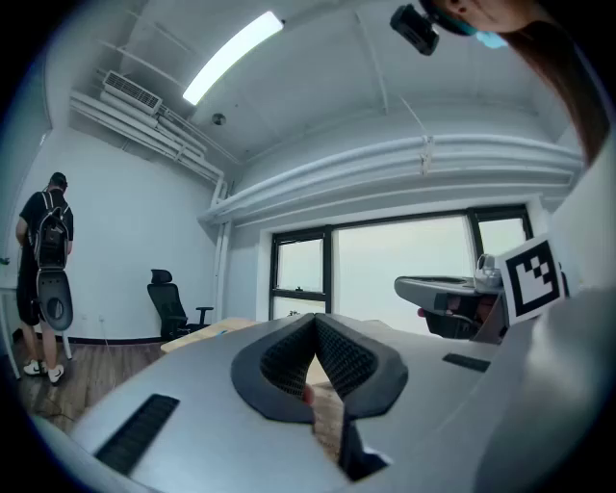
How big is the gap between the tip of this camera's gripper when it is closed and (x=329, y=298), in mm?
1618

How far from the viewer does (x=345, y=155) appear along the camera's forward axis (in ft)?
3.171

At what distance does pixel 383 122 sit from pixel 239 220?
8.374ft

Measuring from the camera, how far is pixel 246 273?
1.985 meters

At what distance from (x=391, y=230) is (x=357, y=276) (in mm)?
650

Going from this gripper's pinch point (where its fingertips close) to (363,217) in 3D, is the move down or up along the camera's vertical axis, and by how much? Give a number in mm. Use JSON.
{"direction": "up", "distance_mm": 349}

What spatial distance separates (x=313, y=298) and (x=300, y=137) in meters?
2.285

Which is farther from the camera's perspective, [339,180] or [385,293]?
[385,293]

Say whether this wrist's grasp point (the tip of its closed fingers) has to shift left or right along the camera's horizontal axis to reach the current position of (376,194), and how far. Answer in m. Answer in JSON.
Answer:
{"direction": "right", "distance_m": 0.649}

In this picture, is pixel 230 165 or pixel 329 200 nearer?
pixel 329 200

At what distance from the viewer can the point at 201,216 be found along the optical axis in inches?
79.12

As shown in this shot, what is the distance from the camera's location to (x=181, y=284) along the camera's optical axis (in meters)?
1.765

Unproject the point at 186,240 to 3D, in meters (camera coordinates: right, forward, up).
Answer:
(-1.981, 1.908, 0.065)

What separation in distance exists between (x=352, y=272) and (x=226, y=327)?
4.464 feet

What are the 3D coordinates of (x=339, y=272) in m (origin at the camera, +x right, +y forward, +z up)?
(0.350, 1.710, -0.334)

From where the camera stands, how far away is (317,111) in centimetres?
158.5

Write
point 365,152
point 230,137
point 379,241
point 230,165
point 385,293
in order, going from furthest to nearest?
1. point 230,165
2. point 230,137
3. point 379,241
4. point 385,293
5. point 365,152

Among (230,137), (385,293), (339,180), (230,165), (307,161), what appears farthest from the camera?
(230,165)

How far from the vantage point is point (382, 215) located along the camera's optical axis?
4.726ft

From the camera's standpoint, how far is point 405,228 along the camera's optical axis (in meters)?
1.431

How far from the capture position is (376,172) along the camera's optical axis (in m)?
1.072

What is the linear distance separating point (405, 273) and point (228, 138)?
3245mm

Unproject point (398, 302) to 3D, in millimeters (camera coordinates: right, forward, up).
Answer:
(935, 1332, -618)

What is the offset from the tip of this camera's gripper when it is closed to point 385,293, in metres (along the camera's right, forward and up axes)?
(0.802, 1.308, -0.474)

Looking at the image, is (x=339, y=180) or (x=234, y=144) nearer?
(x=339, y=180)

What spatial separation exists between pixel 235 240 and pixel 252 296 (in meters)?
1.018

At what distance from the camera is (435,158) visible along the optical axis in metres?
0.830
